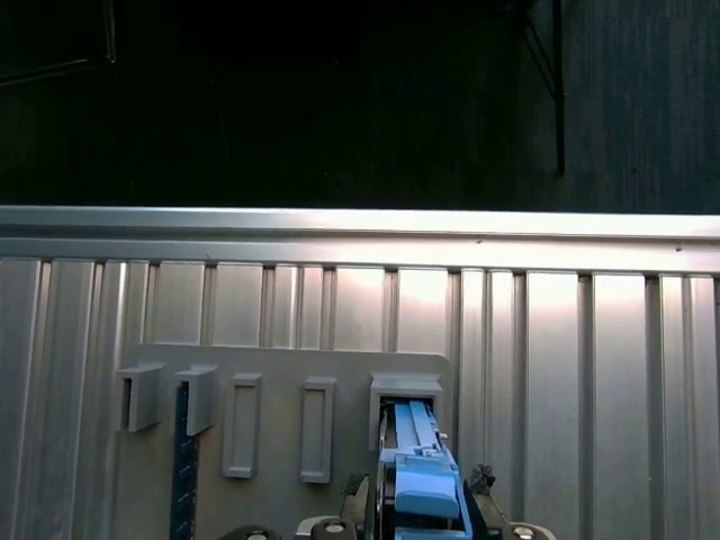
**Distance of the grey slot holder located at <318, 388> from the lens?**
26.2 centimeters or so.

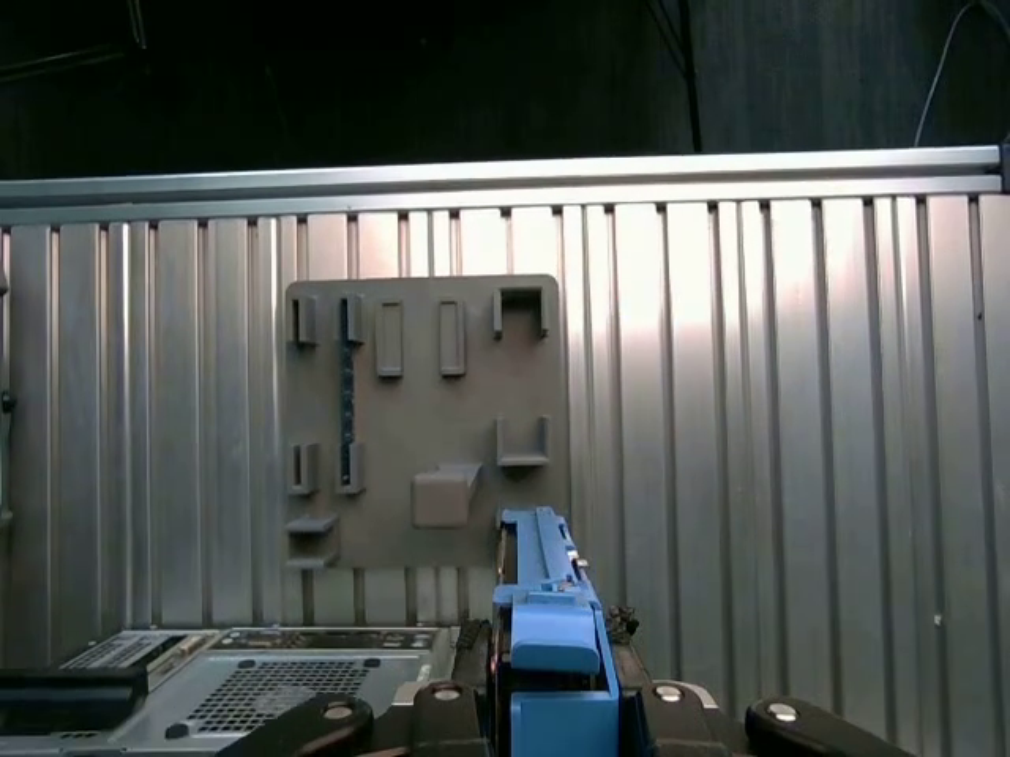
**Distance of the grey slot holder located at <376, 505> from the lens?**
46.7 centimeters or so.

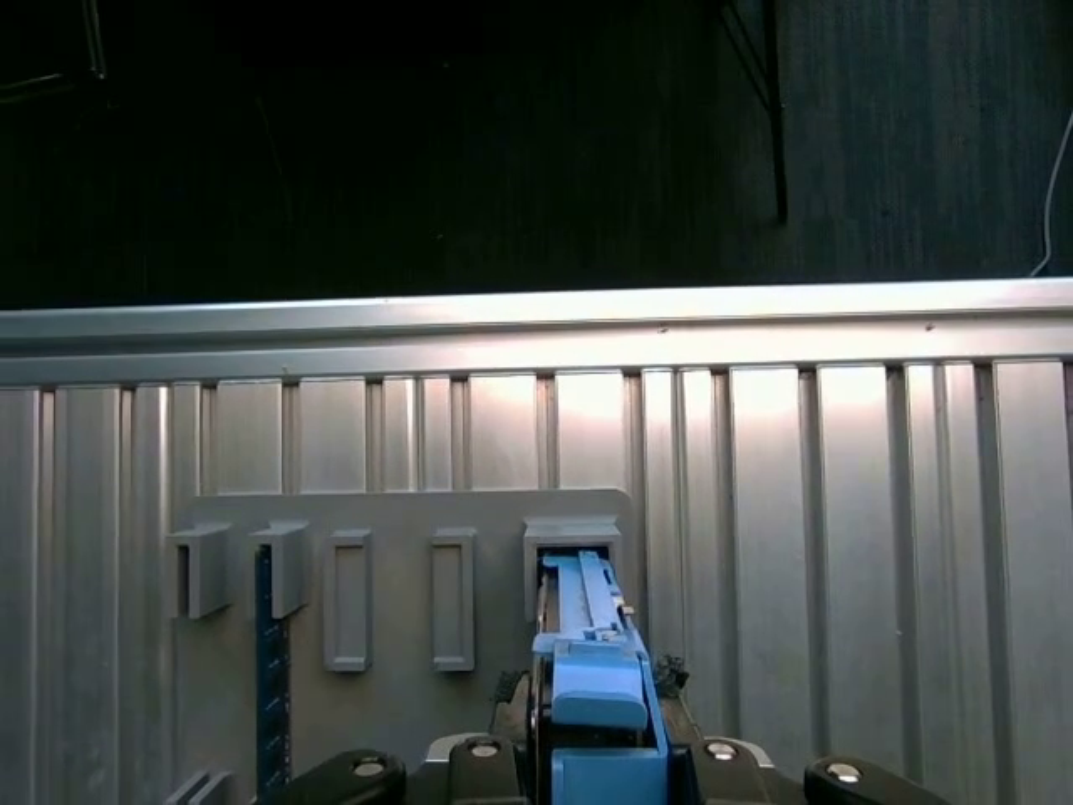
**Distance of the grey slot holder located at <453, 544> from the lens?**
28.5 centimeters or so.

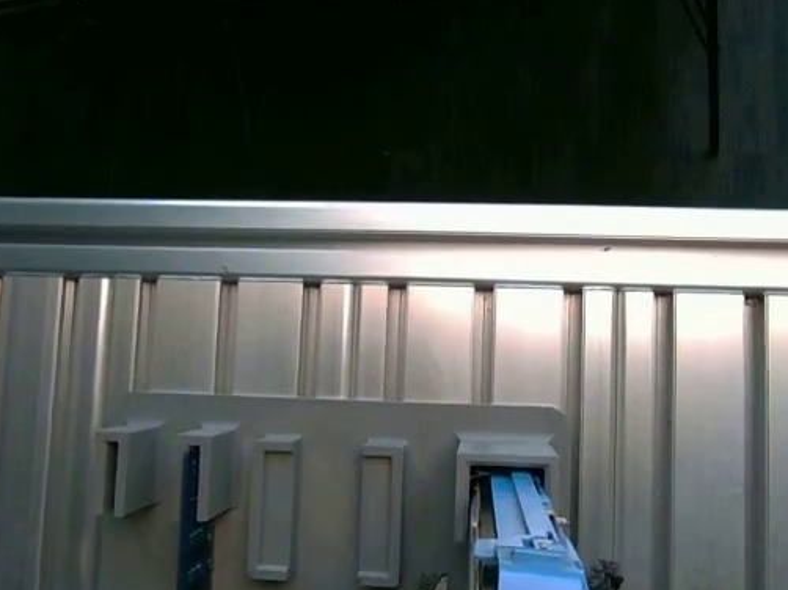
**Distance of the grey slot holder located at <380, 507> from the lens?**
26.2 centimeters or so.

